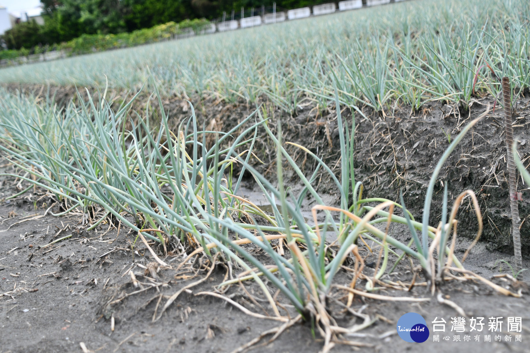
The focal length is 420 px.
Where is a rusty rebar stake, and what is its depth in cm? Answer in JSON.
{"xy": [512, 174], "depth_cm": 90.7}
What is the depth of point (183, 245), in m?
1.115
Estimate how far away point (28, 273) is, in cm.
113.1
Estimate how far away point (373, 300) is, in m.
0.835
